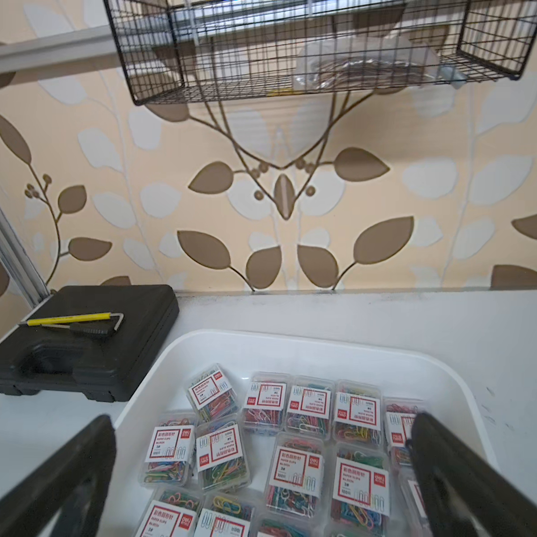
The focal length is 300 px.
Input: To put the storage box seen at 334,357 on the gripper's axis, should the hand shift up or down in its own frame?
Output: Down.
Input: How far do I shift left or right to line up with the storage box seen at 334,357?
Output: Right by 9.1 centimetres.
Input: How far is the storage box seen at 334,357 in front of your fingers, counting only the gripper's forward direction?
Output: 22.5 centimetres.
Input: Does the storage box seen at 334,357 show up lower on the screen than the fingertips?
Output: No.
